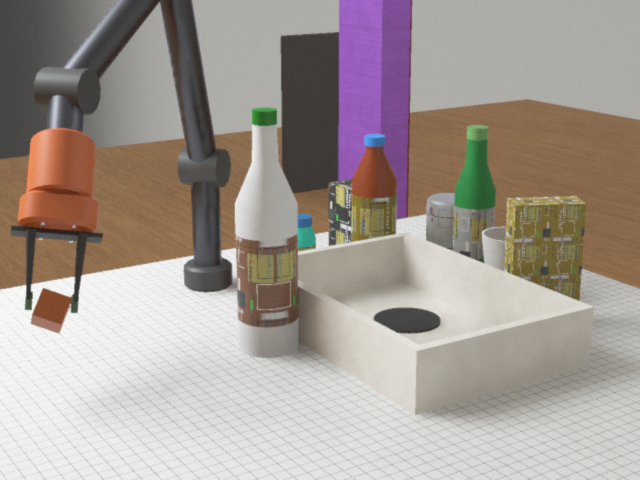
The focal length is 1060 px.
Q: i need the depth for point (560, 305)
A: 1.3 m
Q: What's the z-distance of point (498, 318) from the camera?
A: 1.4 m
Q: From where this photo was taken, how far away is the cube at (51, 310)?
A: 1.2 m
